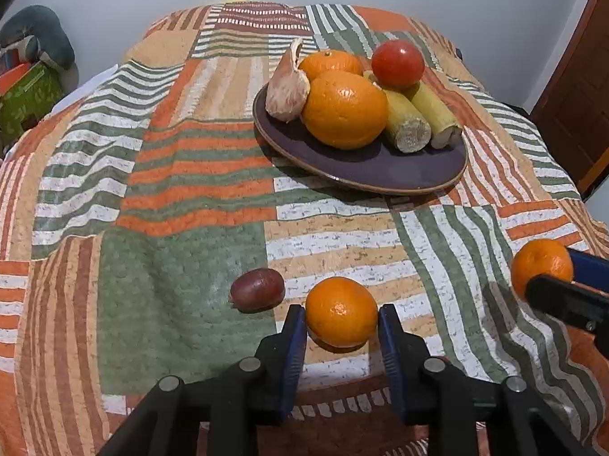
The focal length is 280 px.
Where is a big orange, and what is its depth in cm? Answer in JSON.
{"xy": [342, 310], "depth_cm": 11.1}
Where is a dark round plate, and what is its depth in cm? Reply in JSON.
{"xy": [377, 167], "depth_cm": 20.6}
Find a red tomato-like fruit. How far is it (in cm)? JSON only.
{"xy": [396, 62], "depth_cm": 20.1}
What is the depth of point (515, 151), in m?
0.284
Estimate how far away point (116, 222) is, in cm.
13.8
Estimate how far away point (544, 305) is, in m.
0.101
